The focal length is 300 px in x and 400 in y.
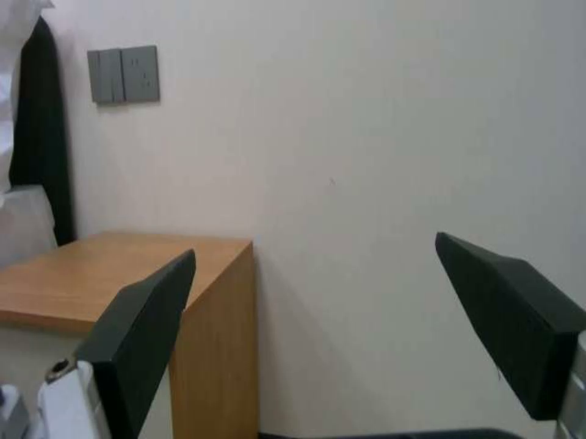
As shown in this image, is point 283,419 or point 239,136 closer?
point 239,136

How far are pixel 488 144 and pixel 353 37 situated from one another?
0.312 meters

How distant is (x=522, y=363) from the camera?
3.22 inches

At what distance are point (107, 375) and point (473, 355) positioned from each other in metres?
0.756

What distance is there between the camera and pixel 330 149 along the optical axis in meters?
0.639

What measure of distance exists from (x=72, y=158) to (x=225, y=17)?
476mm

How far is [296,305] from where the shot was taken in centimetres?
70.8

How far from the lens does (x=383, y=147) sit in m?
0.620

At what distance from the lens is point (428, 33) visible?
1.879ft

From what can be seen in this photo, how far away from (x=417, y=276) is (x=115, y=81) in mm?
767

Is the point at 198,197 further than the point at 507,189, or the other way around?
the point at 198,197

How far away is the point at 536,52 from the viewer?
546 mm

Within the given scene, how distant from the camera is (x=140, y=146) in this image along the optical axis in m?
0.710

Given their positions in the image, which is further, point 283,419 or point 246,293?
point 283,419

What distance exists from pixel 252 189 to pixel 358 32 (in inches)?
13.08

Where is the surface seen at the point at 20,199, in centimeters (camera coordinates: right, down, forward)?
(-59.7, -4.0, 64.0)

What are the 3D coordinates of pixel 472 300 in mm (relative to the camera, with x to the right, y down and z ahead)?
(62, 20, 103)

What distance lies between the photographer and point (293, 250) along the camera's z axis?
2.255 feet

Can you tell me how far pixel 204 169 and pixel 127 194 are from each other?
214 millimetres

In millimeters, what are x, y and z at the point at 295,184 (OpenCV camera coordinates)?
(2, -65, 663)

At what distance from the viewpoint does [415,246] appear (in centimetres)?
64.0
